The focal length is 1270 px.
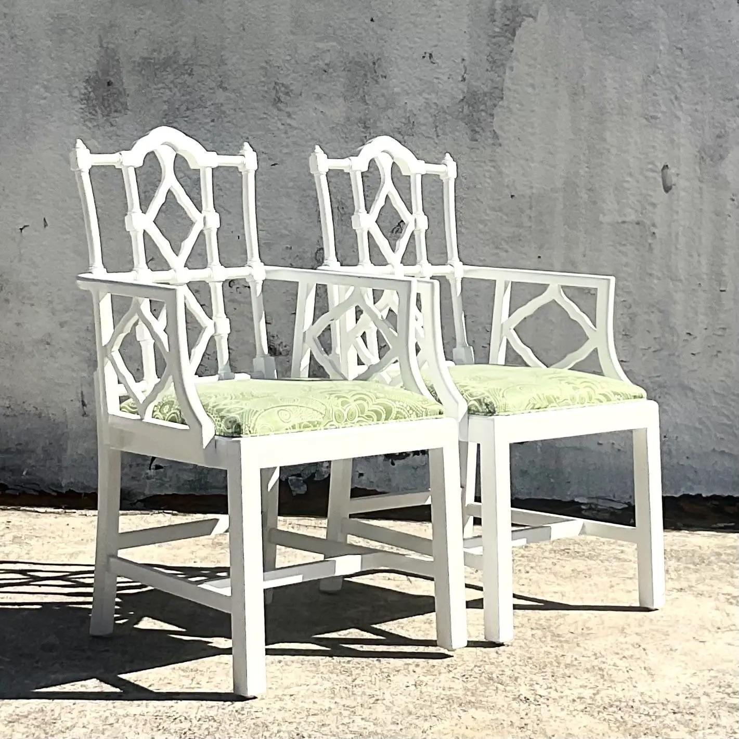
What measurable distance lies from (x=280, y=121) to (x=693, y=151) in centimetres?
133

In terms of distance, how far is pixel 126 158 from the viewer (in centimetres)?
262

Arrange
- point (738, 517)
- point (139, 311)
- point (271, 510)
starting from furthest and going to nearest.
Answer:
point (738, 517) → point (271, 510) → point (139, 311)

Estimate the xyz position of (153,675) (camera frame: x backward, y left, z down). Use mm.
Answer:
(-2428, 412, 584)

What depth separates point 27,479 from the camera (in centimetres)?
430

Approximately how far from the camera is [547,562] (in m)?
3.34

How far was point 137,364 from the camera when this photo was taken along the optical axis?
428 cm

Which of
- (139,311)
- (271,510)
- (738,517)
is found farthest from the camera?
(738,517)

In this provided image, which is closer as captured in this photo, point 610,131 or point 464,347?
point 464,347

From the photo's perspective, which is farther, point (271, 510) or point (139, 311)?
point (271, 510)

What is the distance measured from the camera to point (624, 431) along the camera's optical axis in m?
4.18

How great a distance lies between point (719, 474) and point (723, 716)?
2.01 m

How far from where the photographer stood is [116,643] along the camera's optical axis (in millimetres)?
2641

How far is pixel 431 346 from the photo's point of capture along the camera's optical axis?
8.41 ft

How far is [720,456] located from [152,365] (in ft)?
7.17

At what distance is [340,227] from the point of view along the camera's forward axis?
4.20 meters

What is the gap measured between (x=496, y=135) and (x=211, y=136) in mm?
934

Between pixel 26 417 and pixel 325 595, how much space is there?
5.53ft

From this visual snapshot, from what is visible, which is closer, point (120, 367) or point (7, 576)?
point (120, 367)

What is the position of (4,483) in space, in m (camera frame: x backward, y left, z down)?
(-4.31, 1.24, 0.39)

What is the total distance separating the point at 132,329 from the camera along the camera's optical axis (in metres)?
4.16

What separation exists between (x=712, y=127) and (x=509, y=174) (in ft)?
2.16

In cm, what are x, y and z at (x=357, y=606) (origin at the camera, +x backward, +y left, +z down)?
(-294, 3, 55)
